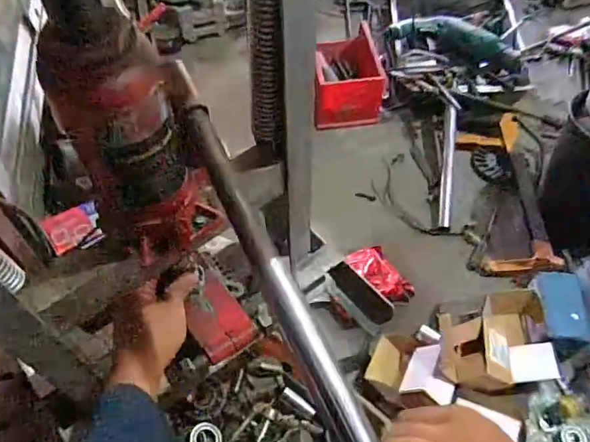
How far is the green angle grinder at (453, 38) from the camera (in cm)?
106.9
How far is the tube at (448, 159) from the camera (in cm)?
94.4
